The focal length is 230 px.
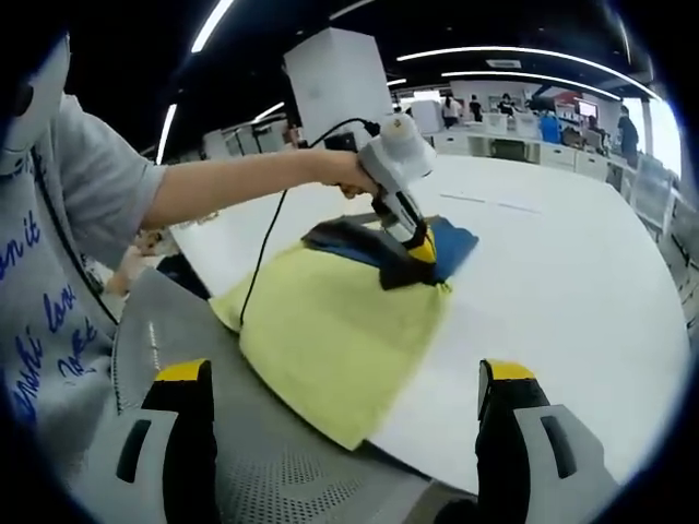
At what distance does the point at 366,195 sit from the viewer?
0.702m

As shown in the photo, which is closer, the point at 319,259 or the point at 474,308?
the point at 474,308

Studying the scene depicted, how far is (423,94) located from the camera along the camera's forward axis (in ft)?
12.605

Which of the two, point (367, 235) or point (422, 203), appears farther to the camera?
point (422, 203)

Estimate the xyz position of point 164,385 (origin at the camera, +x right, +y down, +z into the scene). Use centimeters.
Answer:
(-7.3, 5.0, 6.2)

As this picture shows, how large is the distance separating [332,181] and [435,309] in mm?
201

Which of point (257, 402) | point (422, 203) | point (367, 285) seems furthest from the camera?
point (422, 203)

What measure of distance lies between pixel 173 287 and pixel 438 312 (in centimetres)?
42.0

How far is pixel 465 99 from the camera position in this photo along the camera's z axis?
4355 mm

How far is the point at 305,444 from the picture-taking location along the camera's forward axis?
0.168 metres

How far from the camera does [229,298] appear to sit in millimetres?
395

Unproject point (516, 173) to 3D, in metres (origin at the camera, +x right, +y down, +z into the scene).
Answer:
(0.653, -0.345, 0.656)

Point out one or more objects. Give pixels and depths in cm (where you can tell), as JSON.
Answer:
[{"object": "grey mesh chair", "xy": [273, 469]}, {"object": "garment", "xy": [328, 328], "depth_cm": 29.3}]

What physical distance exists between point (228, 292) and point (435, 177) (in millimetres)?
726

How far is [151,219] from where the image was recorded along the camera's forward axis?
213 mm

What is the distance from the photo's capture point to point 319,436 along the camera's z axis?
0.576ft

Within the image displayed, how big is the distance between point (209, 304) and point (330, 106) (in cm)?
318.6

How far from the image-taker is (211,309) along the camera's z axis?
0.375 meters
